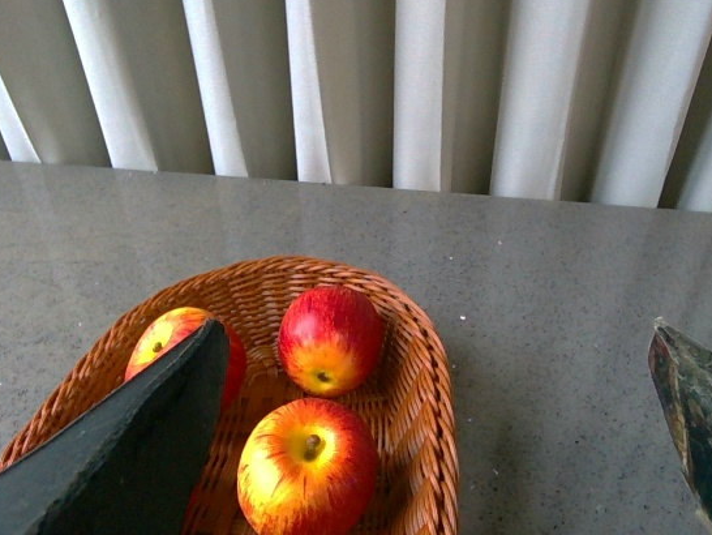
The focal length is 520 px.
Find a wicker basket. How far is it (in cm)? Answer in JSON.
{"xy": [403, 401], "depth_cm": 34.1}
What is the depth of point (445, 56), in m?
0.574
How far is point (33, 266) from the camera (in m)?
0.536
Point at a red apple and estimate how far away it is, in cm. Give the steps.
Position in the image: (307, 470)
Opposite edges: (239, 466), (377, 466)
Span in pixels = 377 − 239 = 138 px
Actual span ≈ 6.9 cm
Depth = focal length × actual span / span in pixels = 520 × 6.9 / 138 = 26.0 cm
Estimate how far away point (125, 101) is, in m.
0.653
